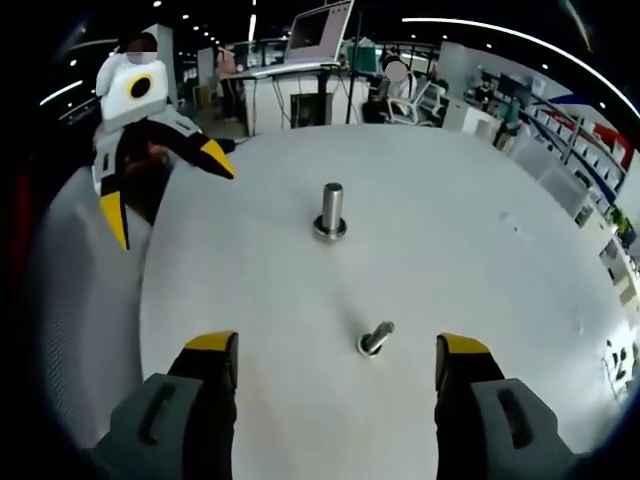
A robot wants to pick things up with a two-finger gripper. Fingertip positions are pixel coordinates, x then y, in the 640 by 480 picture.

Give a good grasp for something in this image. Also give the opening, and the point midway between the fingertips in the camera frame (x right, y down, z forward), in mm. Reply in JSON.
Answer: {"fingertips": [[301, 210], [359, 210]], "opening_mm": 62, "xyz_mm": [4, -36, 225]}

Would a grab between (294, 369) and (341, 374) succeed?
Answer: No

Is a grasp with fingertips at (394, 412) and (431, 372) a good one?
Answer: No

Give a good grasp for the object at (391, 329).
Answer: [[352, 344], [398, 332]]

